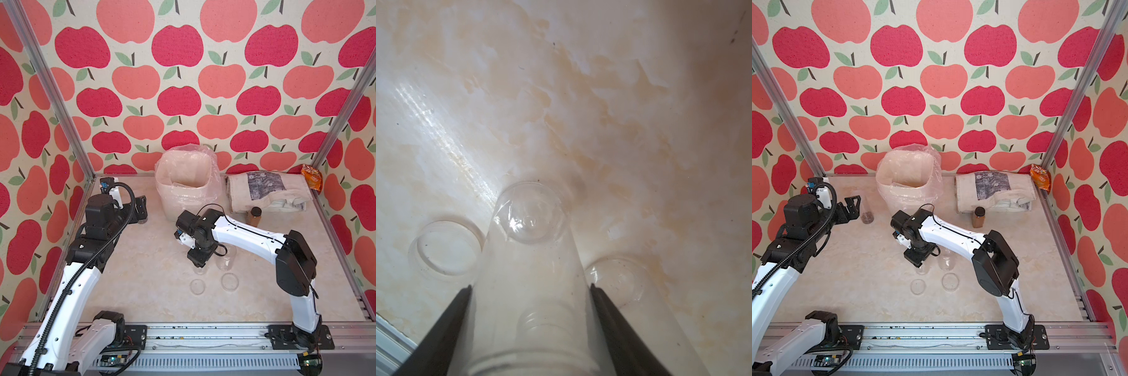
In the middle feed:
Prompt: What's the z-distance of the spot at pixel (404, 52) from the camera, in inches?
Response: 4.2 inches.

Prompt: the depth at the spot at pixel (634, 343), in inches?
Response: 2.7 inches.

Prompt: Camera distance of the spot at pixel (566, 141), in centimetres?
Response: 14.3 centimetres.

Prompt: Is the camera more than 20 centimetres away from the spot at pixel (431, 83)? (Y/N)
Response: N.

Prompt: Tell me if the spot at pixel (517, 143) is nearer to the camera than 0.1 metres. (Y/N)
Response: N.

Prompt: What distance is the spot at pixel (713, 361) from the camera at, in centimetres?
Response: 26.4 centimetres.

